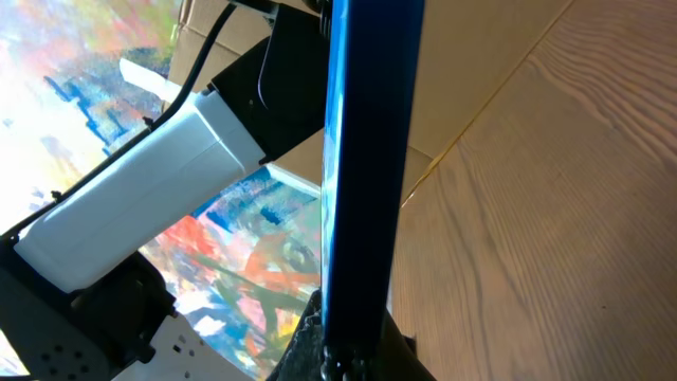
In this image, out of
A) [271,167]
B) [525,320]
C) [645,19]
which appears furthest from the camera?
[271,167]

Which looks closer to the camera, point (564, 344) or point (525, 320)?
point (564, 344)

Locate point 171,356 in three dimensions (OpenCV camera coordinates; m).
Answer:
(-0.138, 0.141, 0.287)

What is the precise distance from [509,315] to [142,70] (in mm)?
836

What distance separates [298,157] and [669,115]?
2.114ft

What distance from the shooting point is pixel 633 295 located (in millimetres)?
280

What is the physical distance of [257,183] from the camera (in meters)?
0.885

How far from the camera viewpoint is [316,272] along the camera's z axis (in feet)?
3.396

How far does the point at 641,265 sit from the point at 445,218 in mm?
333

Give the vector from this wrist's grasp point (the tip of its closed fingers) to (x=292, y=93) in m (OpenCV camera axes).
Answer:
(-0.022, -0.085, 0.087)

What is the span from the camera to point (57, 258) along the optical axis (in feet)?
0.734

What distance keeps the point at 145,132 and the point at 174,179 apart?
0.107ft

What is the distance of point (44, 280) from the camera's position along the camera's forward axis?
0.227 meters

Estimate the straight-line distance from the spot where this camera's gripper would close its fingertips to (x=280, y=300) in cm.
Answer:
110.3

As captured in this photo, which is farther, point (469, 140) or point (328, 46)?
point (469, 140)

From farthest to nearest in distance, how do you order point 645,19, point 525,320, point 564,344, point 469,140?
point 469,140 > point 645,19 > point 525,320 > point 564,344

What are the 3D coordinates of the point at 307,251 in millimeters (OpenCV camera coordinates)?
(-81, 180, 993)

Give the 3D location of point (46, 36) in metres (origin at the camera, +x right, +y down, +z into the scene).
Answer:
(-0.631, -0.332, 0.742)

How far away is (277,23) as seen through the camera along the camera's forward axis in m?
0.169

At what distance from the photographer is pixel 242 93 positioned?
0.188 metres

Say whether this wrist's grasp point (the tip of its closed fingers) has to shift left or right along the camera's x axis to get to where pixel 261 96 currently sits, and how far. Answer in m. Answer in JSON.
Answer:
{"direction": "left", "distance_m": 0.039}

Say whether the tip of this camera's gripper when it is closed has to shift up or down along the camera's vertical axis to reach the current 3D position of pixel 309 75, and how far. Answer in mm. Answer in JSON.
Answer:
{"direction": "up", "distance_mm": 94}

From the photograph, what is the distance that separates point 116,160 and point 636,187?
42.9cm

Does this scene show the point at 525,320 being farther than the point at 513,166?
No

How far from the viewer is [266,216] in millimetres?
942

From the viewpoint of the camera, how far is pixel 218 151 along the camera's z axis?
200 mm

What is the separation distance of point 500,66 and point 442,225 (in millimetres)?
314
